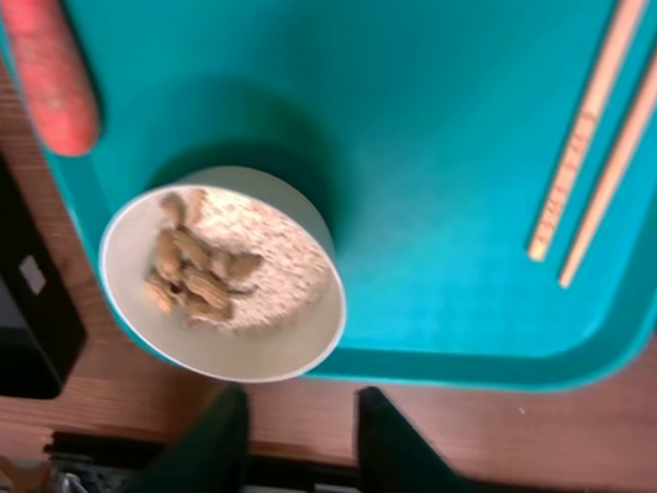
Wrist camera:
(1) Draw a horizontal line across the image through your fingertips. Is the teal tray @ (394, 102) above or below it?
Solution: In the image, the teal tray @ (394, 102) is above the fingertips.
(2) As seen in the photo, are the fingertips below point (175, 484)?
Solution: No.
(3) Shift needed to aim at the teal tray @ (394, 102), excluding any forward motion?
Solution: Translate 0.040 metres to the right and 0.044 metres up.
